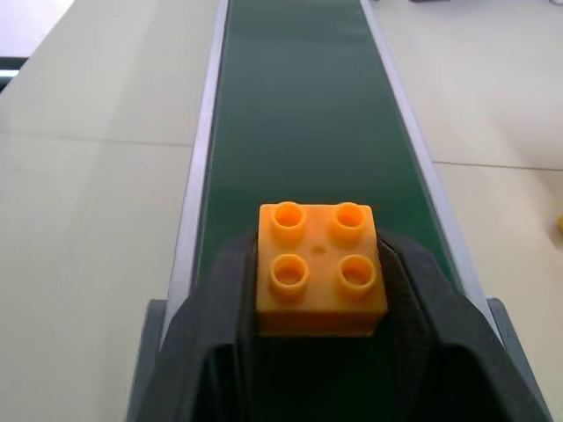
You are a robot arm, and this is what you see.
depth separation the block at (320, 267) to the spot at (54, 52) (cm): 20.1
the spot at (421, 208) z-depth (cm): 12.2
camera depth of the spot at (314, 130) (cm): 14.0
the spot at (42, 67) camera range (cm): 27.3
